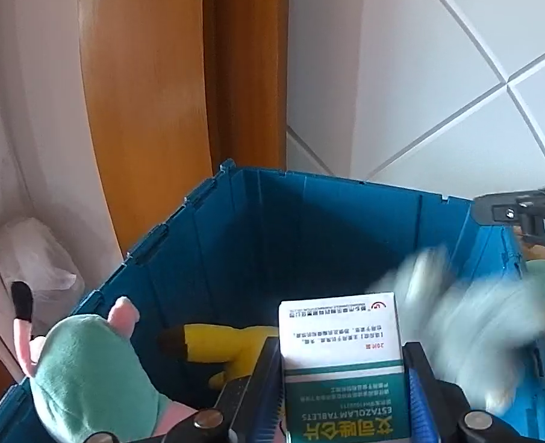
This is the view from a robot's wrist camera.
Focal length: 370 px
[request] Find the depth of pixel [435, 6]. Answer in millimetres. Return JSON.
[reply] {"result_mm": 556}
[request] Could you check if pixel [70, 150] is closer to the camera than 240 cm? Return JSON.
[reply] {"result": true}
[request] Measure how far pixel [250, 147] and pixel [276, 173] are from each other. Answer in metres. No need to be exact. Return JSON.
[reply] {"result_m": 0.19}
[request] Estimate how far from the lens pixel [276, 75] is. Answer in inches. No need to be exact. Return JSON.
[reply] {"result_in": 24}
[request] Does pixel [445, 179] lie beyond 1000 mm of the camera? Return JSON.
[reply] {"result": false}
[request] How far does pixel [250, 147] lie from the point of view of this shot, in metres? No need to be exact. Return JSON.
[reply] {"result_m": 0.71}
